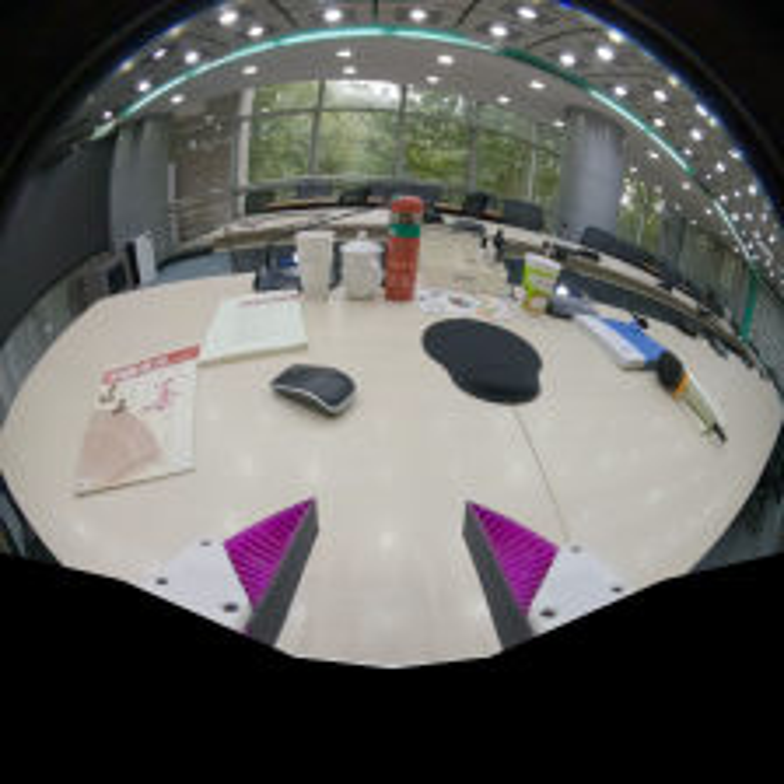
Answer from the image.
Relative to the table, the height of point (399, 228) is 0.158m.
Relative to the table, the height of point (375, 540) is 0.000m.
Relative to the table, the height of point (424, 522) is 0.000m.
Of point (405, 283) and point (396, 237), point (405, 283) is lower.
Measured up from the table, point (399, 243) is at 0.127m.
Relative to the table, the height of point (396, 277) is 0.055m.
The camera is 0.250m above the table.
